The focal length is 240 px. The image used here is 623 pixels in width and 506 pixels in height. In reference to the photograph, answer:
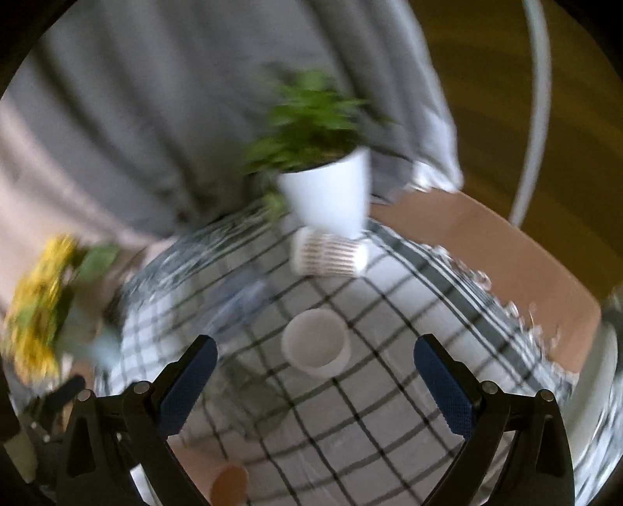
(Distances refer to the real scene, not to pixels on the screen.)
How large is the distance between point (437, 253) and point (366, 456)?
0.29 metres

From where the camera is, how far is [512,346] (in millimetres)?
213

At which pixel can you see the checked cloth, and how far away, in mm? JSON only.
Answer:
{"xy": [389, 409], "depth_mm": 223}

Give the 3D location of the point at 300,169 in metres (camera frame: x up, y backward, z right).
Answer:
(0.122, -0.284, -0.018)

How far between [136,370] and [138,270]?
223 mm

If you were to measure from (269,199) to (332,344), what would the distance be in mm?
201

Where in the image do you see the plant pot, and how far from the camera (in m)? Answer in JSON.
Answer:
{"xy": [331, 191], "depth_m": 0.302}

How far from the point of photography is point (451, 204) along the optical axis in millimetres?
401

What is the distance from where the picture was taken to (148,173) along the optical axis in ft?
1.06

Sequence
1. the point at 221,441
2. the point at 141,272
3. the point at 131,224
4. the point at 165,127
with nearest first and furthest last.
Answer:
the point at 221,441 < the point at 165,127 < the point at 131,224 < the point at 141,272

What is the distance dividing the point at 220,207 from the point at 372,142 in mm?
312

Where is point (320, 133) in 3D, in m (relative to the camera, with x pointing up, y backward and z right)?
(0.185, -0.297, 0.008)

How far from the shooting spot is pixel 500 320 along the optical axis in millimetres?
240

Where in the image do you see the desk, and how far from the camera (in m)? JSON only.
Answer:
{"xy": [506, 249], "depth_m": 0.306}

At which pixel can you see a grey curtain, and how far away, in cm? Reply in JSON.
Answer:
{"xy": [156, 117], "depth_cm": 27.2}

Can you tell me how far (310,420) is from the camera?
236 mm

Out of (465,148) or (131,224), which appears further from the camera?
(131,224)

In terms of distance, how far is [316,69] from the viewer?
0.27 m

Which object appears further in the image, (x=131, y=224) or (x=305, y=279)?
(x=131, y=224)

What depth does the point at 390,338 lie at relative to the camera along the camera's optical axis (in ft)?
0.91

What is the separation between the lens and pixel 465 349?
237mm
